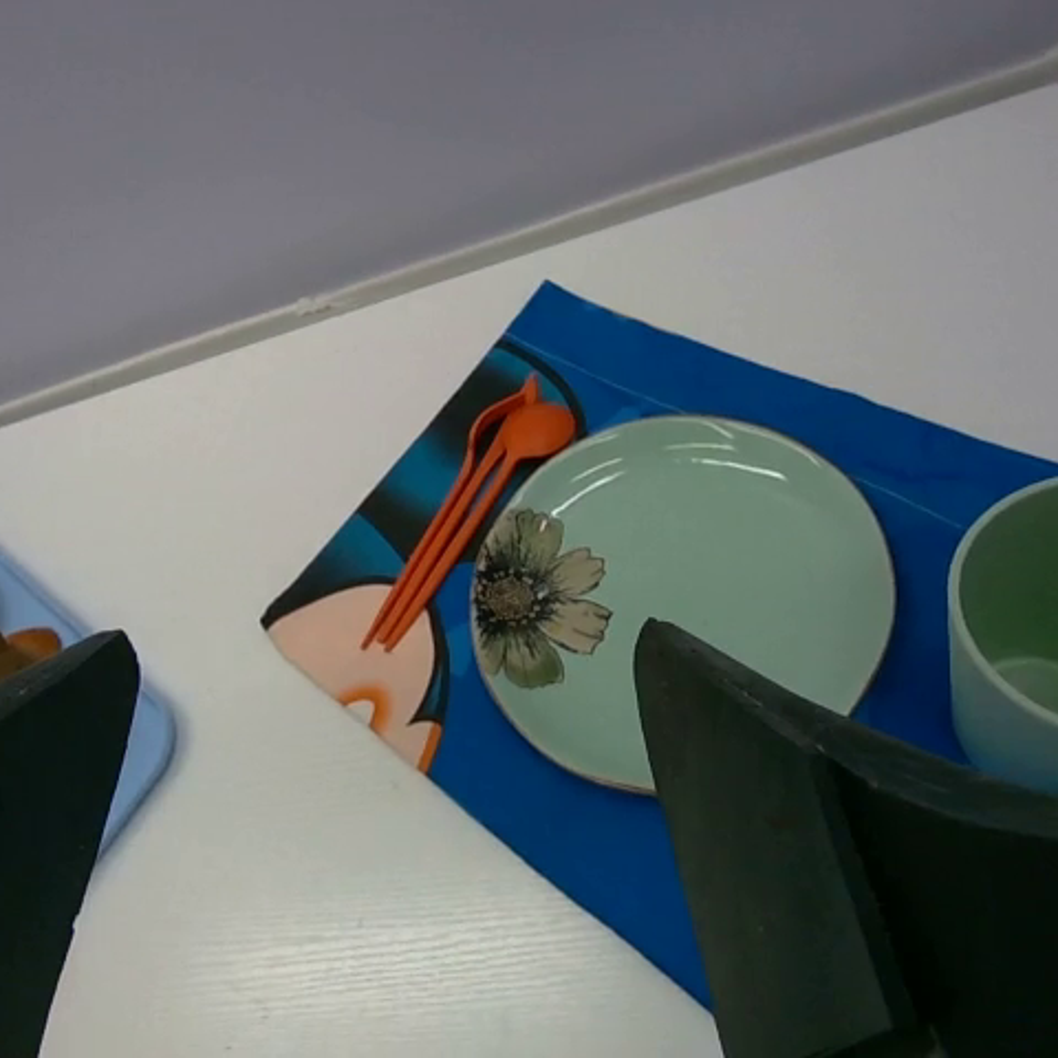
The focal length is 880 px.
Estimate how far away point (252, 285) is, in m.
0.658
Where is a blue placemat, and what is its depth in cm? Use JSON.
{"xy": [631, 849], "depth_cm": 38.5}
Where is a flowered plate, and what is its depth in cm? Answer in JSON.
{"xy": [741, 578], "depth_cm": 41.8}
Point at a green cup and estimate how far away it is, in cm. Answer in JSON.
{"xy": [1043, 635], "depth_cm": 33.9}
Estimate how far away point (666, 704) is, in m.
0.130
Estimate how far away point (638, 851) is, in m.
0.384
